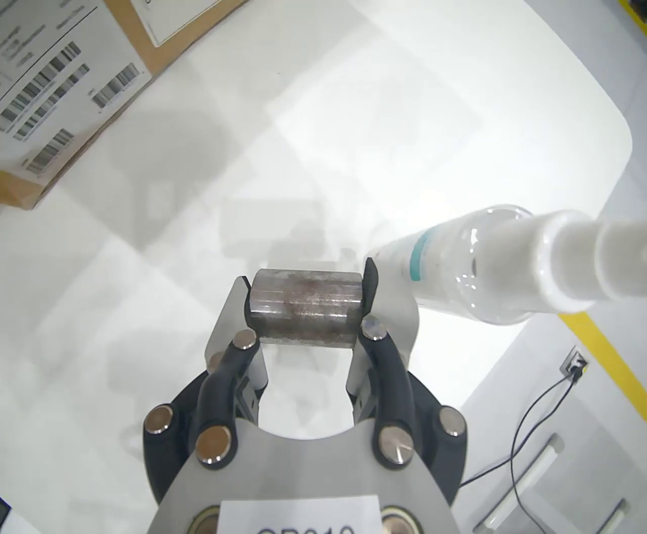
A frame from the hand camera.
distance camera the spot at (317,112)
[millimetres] 167 millimetres.
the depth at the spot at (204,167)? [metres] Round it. 0.16 metres.
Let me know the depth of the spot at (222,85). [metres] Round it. 0.16 metres.
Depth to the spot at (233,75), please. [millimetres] 162 millimetres.
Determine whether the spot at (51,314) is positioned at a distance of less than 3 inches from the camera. No.
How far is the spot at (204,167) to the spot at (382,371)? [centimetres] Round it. 16 centimetres.
